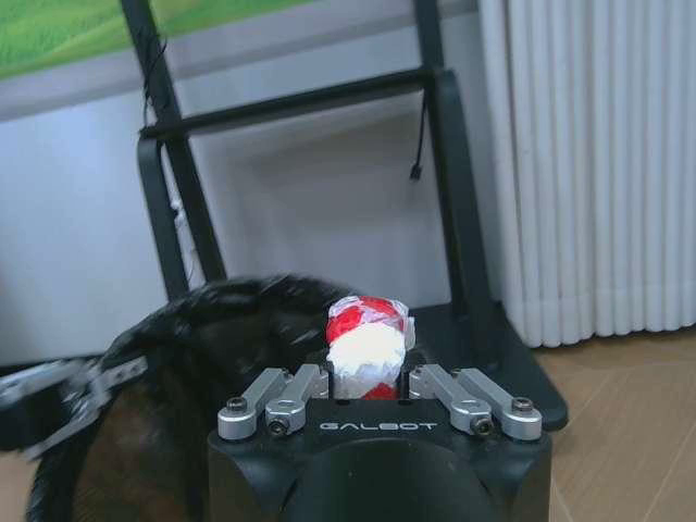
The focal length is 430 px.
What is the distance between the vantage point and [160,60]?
794 mm

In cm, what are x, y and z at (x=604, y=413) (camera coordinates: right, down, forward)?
(43.6, 25.0, 70.5)

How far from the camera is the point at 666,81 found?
70.7 centimetres

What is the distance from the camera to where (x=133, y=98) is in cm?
95.3

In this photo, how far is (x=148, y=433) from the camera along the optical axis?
0.301 metres

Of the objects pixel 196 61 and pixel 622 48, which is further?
pixel 196 61

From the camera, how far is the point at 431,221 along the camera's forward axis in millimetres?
977

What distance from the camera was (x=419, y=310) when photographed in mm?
997

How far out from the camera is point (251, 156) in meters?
0.969

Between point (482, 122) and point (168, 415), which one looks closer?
point (168, 415)

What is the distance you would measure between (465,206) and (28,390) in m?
0.613

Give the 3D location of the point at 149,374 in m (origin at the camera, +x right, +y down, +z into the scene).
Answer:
(-0.138, 0.079, 0.303)

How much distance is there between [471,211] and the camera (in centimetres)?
68.9

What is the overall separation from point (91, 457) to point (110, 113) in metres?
0.922

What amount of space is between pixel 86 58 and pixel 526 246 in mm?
1020

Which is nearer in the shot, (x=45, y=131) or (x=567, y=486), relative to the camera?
(x=567, y=486)

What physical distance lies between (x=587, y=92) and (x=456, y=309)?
476 mm
